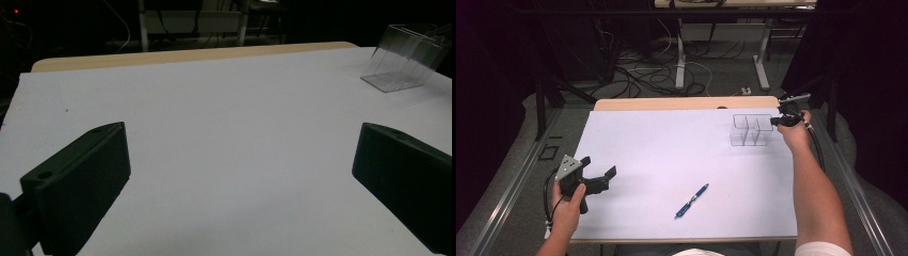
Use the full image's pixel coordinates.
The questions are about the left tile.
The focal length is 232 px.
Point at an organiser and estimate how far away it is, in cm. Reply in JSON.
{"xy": [405, 59], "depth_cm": 39.2}
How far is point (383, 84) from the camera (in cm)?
43.3
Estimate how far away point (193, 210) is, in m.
0.200
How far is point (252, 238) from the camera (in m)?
0.188
